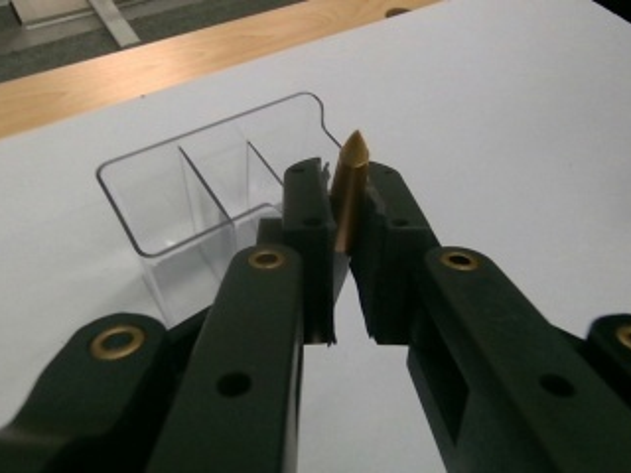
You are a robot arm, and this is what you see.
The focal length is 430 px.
i need the depth for the surface at (16, 162)
Give it in centimetres.
32.3 centimeters
Check: the slim stick at (350, 188) nearer than 4 centimeters to camera? Return a boolean.
False
Is the surface at (482, 95) less than 30 centimeters out from the lens? Return a boolean.
False
what is distance of the surface at (495, 148) to the camera
Give it in centimetres.
39.4 centimeters
